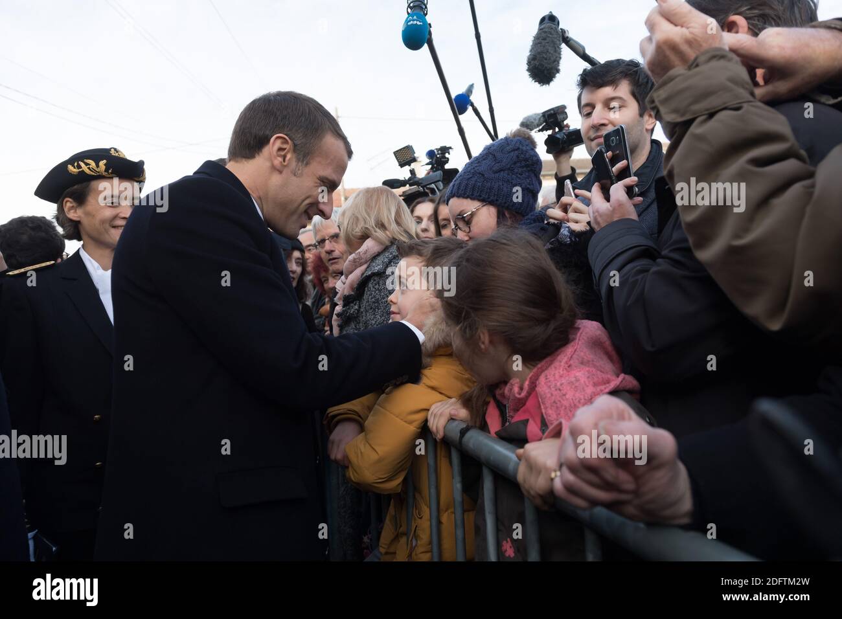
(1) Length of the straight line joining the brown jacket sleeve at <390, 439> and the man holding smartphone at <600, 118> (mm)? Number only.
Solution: 1078
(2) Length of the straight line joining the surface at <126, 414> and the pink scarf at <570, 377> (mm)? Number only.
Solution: 831
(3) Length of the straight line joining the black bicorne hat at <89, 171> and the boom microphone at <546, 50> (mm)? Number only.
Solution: 1335
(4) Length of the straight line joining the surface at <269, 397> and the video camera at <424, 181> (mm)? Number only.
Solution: 2032
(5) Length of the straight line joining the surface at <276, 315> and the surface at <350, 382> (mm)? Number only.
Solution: 197
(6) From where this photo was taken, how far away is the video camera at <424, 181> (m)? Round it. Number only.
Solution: 3.46
